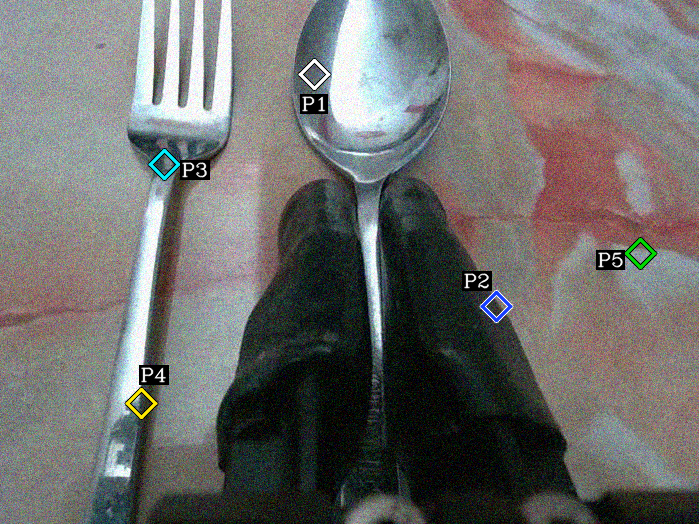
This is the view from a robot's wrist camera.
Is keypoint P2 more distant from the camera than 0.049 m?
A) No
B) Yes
B

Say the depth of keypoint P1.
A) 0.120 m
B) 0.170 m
A

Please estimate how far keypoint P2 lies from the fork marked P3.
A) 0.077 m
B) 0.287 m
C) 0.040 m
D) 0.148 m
A

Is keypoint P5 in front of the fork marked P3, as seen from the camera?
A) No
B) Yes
A

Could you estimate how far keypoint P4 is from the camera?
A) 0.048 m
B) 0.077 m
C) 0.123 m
B

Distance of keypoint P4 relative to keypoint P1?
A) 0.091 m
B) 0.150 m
A

